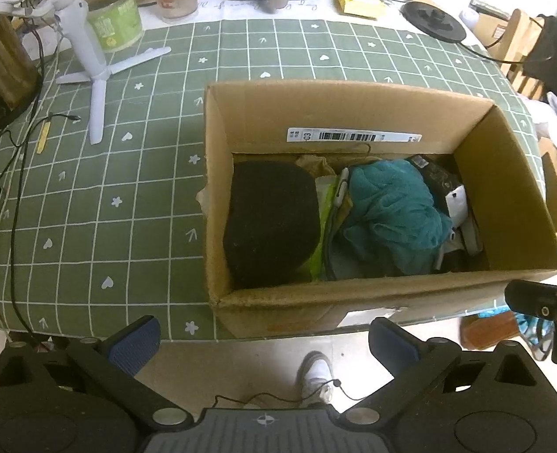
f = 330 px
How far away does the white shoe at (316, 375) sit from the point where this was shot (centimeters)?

92.7

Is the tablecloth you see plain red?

No, the tablecloth is green with a pale grid and small snowflake-like shapes.

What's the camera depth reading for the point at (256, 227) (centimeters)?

21.5

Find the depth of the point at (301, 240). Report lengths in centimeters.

23.7

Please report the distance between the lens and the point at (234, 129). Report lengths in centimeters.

26.3

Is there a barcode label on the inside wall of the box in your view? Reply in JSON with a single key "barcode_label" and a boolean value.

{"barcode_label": true}

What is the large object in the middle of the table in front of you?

It is an open cardboard box with several items inside.

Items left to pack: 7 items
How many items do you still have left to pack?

7 items

